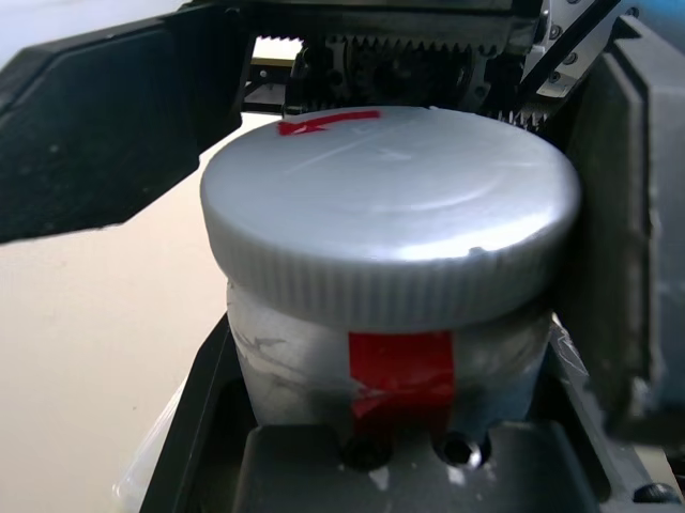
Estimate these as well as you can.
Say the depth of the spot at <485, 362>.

Estimated at 6.7 cm.

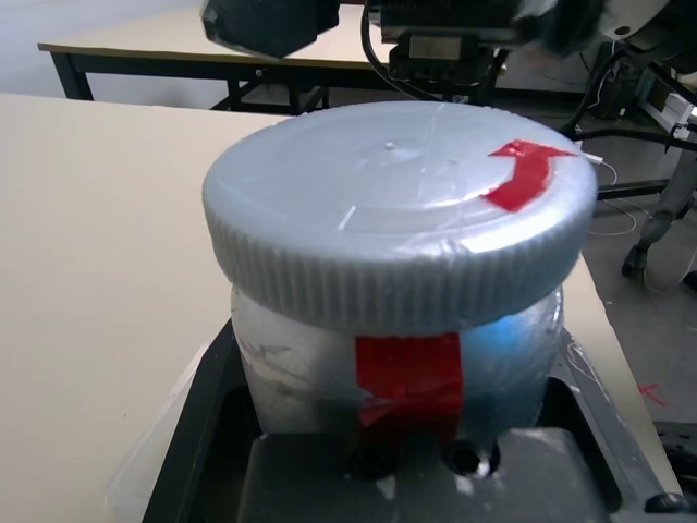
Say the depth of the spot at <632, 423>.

Estimated at 24.4 cm.

